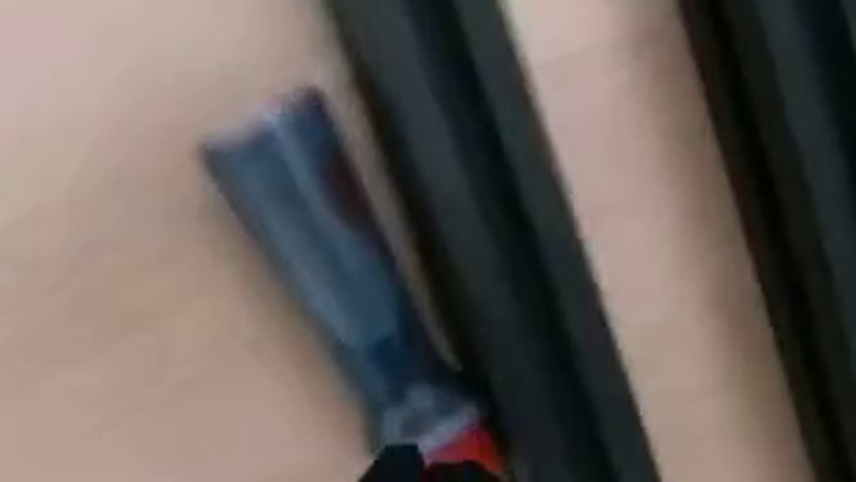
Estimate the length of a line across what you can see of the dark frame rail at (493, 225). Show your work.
Real size ~ 2.4 cm
Opposite edges: (415, 253), (567, 199)
Size in pixels = sqrt((567 - 415)**2 + (253 - 199)**2) = 161 px
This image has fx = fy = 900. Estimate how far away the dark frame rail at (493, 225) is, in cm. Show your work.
Depth = focal length * real size / size in pixels = 900 * 2.4 / 161 = 13.4 cm
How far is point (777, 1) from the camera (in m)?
0.129
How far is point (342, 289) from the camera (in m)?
0.133
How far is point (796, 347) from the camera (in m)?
0.152
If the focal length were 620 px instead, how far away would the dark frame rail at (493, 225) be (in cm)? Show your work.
Depth = focal length * real size / size in pixels = 620 * 2.4 / 161 = 9.2 cm
